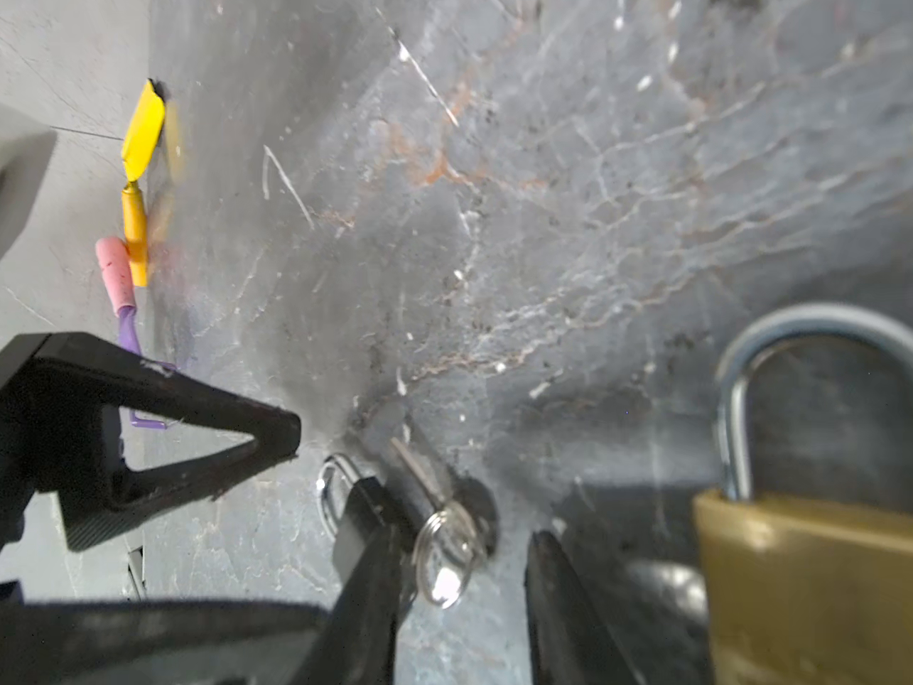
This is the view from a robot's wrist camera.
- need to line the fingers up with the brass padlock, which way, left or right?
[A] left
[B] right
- [B] right
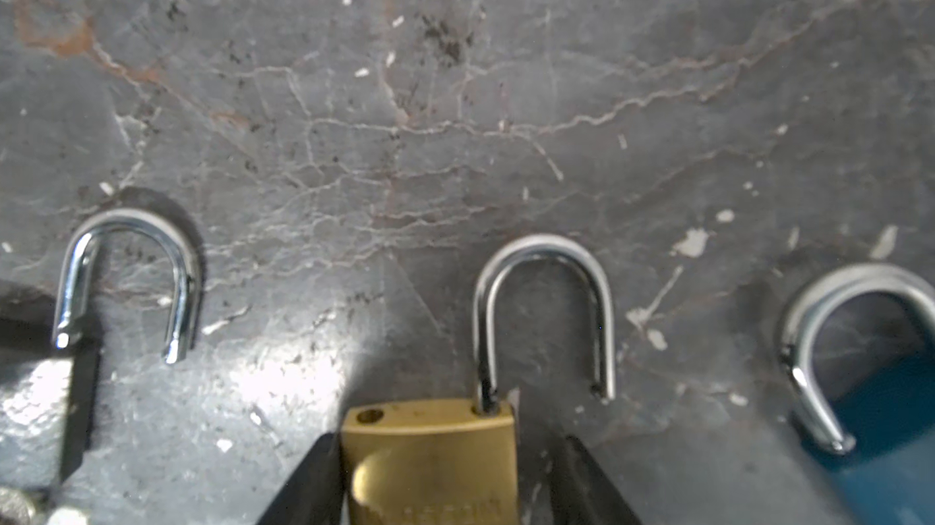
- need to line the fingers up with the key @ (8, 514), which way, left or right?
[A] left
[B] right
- [A] left
